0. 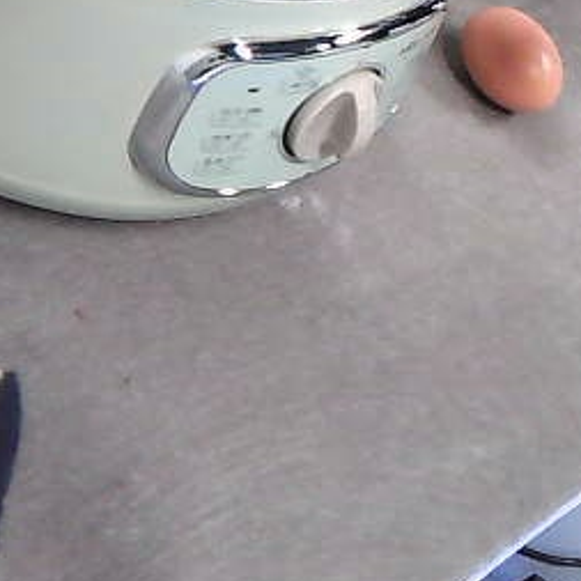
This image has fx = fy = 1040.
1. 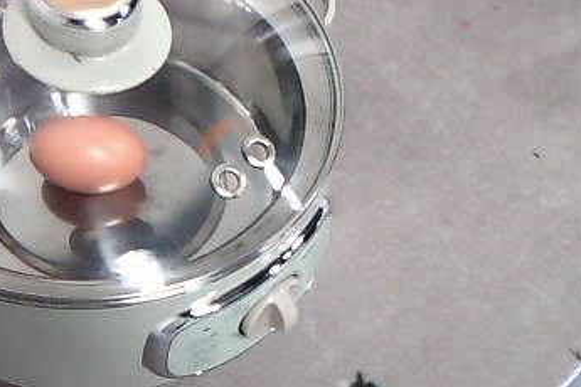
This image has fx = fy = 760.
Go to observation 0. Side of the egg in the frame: right.
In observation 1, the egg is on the left.
